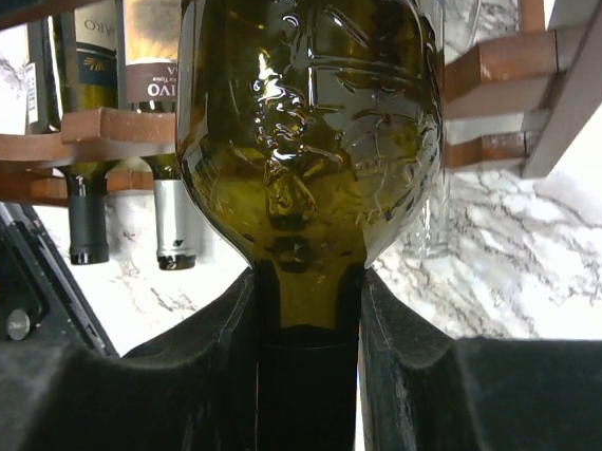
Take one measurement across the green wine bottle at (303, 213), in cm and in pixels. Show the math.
Real size: about 5.5 cm
Edge pixels: (204, 213), (414, 215)
Size in pixels = sqrt((414 - 204)^2 + (215 - 213)^2) = 210 px
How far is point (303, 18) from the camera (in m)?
0.089
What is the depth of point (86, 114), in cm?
19.2
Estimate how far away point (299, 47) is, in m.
0.089
